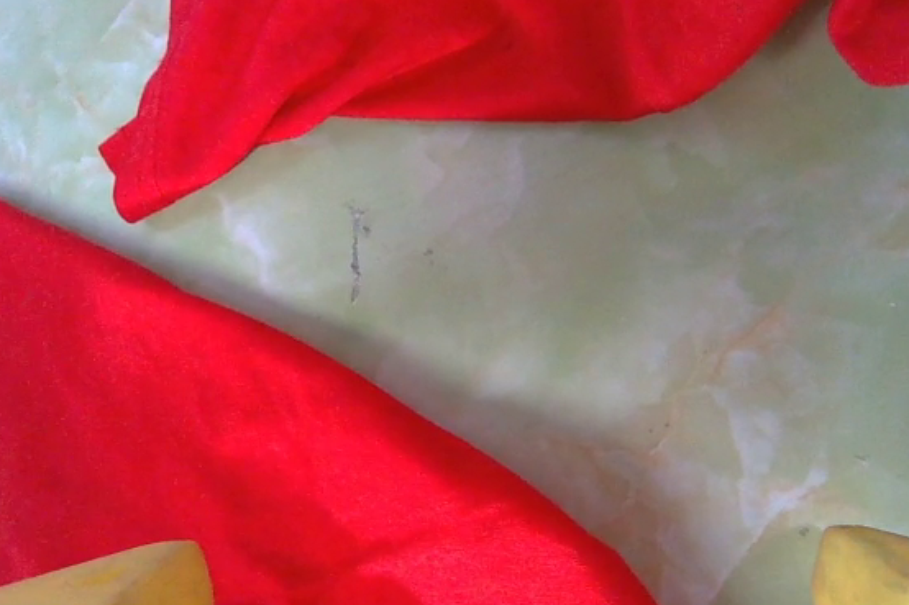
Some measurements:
Query: what's the forward distance to the red cloth seen at x=389, y=569 from the fingertips along the gripper's pointing direction
Use a full sentence.
Result: Ignoring sideways offset, the red cloth seen at x=389, y=569 is ahead of the fingertips along the approach axis by 5.6 cm.
Query: Quick one: is the red cloth seen at x=389, y=569 leftward of the tool tip?
Result: Yes.
Query: Seen from my wrist camera, is the red cloth seen at x=389, y=569 above or below my line, and how far? Use a full sentence.
Result: The TCP, moving up or down in the tool frame to center on the red cloth seen at x=389, y=569, needs to go 6.0 cm down.
